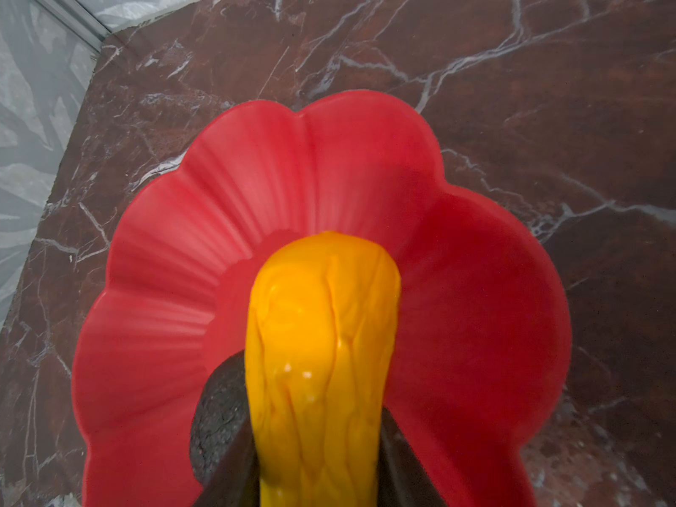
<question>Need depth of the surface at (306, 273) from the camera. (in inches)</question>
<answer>approximately 2.9 inches</answer>
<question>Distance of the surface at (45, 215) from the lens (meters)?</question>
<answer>approximately 0.327 meters</answer>
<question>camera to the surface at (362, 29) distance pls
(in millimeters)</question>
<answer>approximately 217 millimeters</answer>
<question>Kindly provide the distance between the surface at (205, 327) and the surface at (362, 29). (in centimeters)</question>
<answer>approximately 23.7 centimeters</answer>
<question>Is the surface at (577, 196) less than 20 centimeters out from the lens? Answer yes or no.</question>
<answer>yes</answer>
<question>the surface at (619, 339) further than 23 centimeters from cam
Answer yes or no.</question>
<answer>no</answer>
